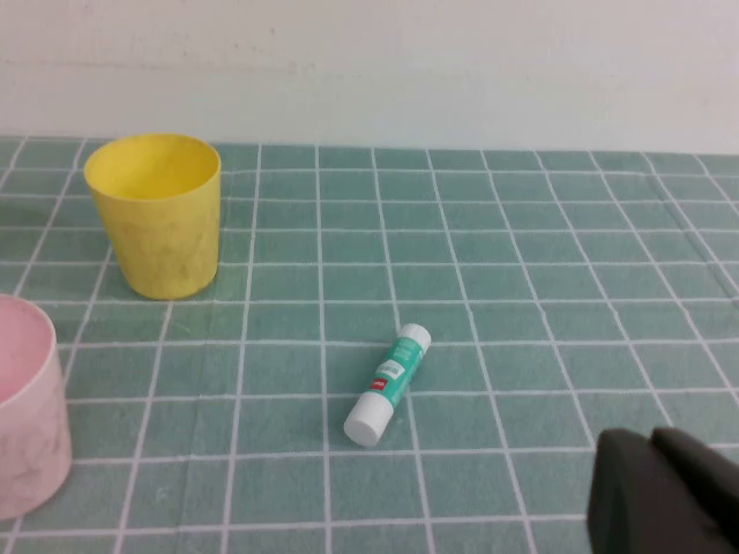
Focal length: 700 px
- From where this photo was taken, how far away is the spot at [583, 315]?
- 486 millimetres, roughly.
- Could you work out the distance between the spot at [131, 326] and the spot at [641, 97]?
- Roughly 486 millimetres.
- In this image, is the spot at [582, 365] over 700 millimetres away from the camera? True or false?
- False.
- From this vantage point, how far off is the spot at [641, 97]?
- Around 637 millimetres.
